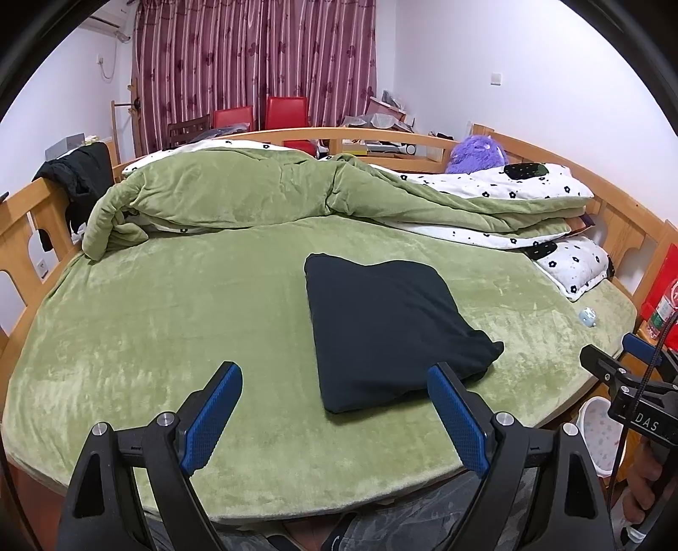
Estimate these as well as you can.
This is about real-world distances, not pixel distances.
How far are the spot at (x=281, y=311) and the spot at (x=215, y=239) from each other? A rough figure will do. about 39 centimeters
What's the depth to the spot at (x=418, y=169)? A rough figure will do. about 128 centimeters
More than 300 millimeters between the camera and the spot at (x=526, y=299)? yes
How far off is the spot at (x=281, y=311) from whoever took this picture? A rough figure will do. about 49 centimeters
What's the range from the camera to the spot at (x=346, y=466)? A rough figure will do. about 28 centimeters
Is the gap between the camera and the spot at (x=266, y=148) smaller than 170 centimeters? yes
